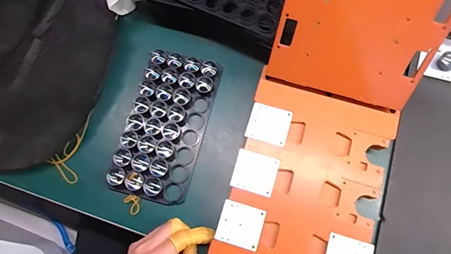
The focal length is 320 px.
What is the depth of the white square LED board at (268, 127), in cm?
38.2
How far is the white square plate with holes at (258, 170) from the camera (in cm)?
36.8
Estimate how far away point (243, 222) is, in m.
0.352
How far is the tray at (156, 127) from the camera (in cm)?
41.4
